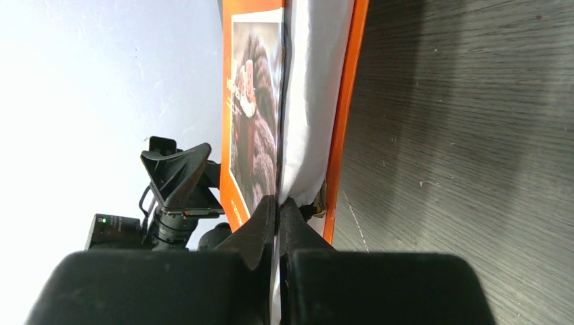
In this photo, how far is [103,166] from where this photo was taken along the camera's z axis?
615 millimetres

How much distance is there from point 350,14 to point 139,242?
367 millimetres

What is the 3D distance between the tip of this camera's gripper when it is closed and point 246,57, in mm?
91

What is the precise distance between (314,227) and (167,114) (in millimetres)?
581

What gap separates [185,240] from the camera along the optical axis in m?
0.40

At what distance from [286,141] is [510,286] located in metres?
0.13

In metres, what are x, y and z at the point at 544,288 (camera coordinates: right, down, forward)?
(0.115, 0.054, 0.128)

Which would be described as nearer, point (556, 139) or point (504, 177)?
point (556, 139)

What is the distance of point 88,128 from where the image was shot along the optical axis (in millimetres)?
584

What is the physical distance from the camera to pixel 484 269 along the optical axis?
153 mm

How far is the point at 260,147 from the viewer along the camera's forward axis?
159mm

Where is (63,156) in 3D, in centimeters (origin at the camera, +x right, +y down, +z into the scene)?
(-44.1, -1.9, 58.1)

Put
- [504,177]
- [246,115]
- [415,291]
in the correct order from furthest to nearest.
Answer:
[246,115]
[504,177]
[415,291]

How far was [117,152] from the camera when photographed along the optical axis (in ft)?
2.03

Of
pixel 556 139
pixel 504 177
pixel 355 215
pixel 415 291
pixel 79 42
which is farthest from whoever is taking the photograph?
pixel 79 42

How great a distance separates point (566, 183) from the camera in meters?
0.11

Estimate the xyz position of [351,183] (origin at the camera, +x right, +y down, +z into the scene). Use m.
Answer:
(0.060, 0.016, 0.260)

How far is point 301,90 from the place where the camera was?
112mm

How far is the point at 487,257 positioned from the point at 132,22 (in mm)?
655

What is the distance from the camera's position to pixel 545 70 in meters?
0.11

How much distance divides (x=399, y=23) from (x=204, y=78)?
0.54 m

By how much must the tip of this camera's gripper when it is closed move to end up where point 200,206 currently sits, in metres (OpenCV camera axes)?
(-0.095, 0.029, 0.197)

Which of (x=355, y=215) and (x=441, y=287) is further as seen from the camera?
(x=355, y=215)

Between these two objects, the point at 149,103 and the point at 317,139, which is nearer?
the point at 317,139

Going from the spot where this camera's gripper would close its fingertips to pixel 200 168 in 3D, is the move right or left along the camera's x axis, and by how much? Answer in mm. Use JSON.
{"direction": "left", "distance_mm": 85}

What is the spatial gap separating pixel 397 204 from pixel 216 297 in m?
0.20

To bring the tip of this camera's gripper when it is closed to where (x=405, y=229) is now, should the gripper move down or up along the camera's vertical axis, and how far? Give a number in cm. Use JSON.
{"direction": "down", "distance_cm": 2.7}
